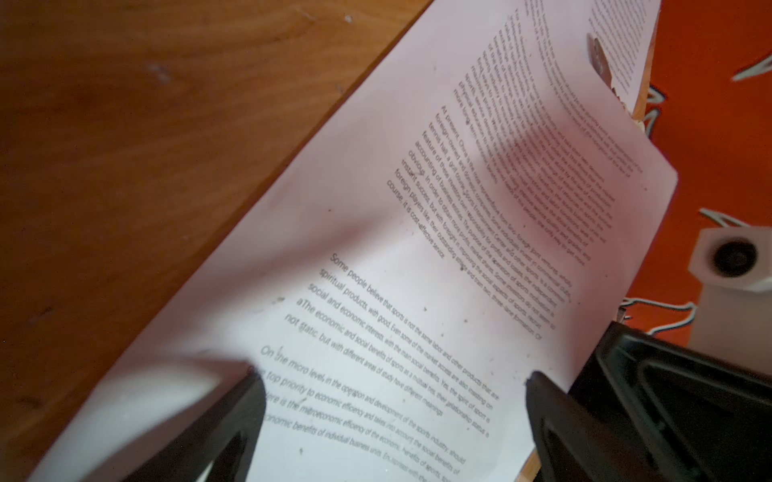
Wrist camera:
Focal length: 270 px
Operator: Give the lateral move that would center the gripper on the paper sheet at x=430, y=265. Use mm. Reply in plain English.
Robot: The left/right gap between the gripper fingers and the paper sheet at x=430, y=265 measures 21 mm right.
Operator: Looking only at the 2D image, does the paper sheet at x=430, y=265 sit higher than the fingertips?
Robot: Yes.
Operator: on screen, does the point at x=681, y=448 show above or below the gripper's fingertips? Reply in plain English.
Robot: In the 2D image, the point at x=681, y=448 is below the gripper's fingertips.
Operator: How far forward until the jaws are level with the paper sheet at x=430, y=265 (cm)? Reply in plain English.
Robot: Moving straight along its axis, the tool tip reaches the level of the paper sheet at x=430, y=265 after 4.7 cm.
